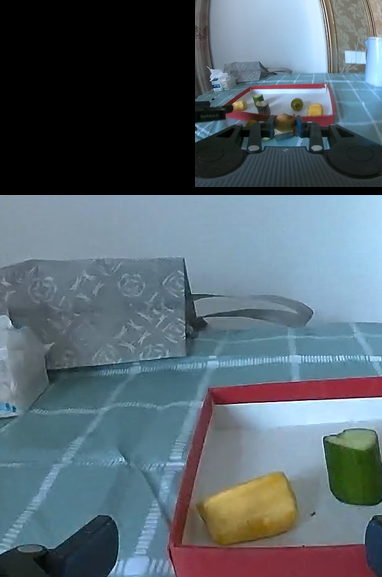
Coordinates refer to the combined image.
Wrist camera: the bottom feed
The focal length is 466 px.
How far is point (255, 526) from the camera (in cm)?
23.4
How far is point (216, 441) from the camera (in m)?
0.34
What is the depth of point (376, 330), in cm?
61.0
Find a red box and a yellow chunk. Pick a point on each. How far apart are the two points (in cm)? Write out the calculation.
Red box: at (266, 572), depth ≈ 19.3 cm
Yellow chunk: at (249, 508), depth ≈ 23.4 cm
Offset in the image plane ≈ 2.1 cm
Depth offset = 23.4 − 19.3 = 4.1 cm
Total distance = √(offset in the image plane² + depth offset²) = √(2.1² + 4.1²) = 4.6 cm
